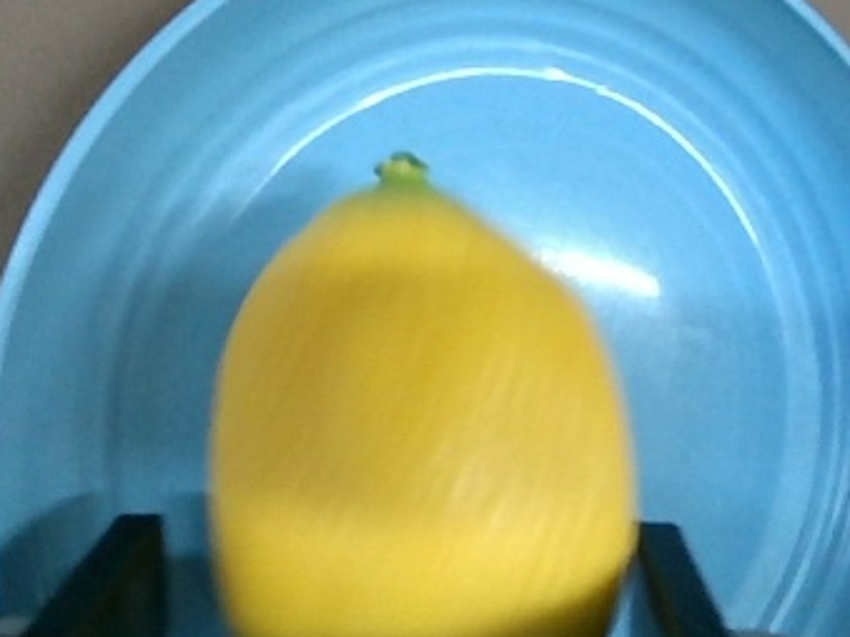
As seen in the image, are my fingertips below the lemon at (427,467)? Yes
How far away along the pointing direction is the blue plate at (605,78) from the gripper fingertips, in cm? 3.8 cm
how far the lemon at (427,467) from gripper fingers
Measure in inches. 2.2 in
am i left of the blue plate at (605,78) Yes
